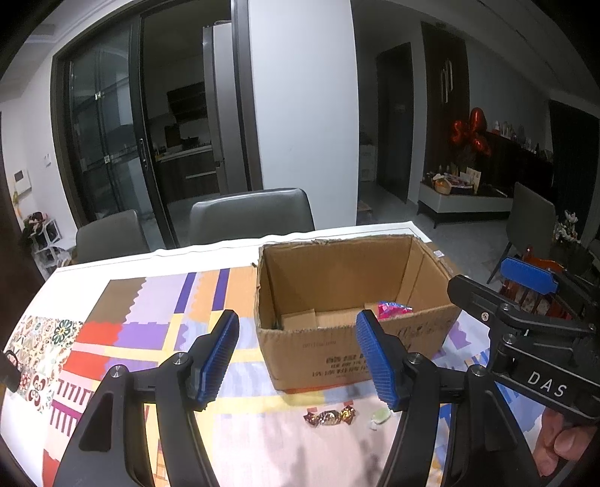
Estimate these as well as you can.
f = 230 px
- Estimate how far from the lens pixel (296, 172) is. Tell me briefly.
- Somewhere near 1.3 m.
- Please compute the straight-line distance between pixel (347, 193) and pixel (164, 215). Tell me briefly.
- 1.2 m or so.
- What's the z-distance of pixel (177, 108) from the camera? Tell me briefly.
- It's 2.5 m away.
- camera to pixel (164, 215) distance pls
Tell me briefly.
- Pixel (164, 215) sits about 1.4 m away.
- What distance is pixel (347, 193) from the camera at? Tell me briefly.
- About 1.4 m.
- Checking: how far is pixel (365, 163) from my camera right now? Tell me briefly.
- I'd estimate 3.2 m.
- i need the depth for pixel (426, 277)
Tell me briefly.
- 0.3 m, roughly.
